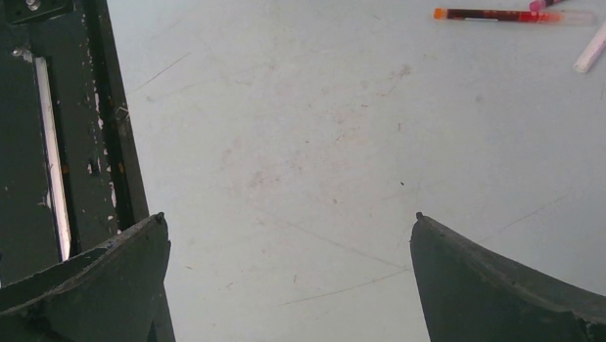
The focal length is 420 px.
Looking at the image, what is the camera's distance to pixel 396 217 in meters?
0.369

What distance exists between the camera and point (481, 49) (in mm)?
399

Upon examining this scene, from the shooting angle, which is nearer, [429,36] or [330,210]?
[330,210]

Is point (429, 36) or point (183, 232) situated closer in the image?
point (183, 232)

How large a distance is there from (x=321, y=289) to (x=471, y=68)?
0.244 m

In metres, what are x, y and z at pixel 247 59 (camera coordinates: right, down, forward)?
(-0.055, -0.110, 0.414)

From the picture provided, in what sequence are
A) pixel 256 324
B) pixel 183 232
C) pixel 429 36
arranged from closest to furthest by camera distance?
pixel 256 324, pixel 183 232, pixel 429 36

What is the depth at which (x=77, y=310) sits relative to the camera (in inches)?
3.25

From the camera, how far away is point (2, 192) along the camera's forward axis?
39.4 cm

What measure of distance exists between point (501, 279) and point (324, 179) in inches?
11.56

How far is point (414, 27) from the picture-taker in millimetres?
408

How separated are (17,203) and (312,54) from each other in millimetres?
316

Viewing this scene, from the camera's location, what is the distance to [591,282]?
346mm

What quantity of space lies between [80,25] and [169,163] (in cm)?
18.3

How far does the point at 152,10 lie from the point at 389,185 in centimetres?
30.0

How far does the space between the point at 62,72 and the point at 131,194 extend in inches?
5.93

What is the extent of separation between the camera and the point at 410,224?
1.203ft

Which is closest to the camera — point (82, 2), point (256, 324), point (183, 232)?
point (256, 324)

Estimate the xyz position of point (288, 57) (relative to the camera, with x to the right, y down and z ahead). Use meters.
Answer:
(-0.015, -0.111, 0.411)

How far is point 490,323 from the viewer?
0.089 metres

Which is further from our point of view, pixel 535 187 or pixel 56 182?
pixel 56 182

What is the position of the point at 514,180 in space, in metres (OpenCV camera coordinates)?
(0.183, 0.008, 0.369)

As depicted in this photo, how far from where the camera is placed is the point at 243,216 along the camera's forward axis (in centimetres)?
37.9
